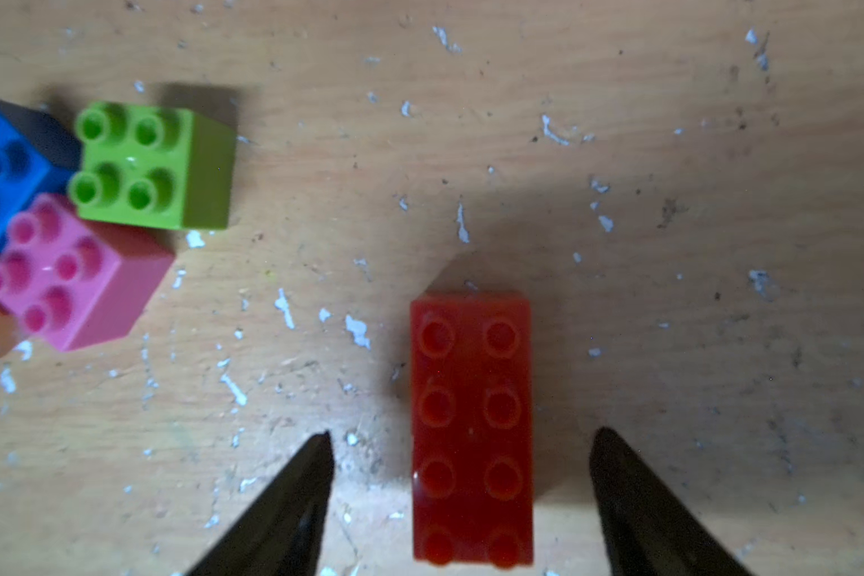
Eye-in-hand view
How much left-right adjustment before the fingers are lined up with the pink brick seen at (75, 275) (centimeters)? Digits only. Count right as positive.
-10.6
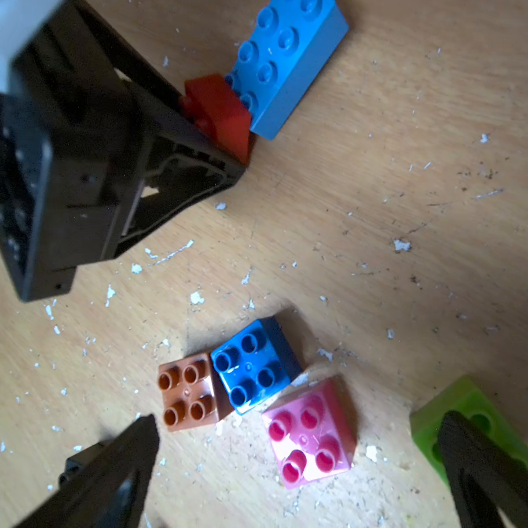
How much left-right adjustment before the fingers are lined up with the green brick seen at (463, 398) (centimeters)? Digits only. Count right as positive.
+6.4
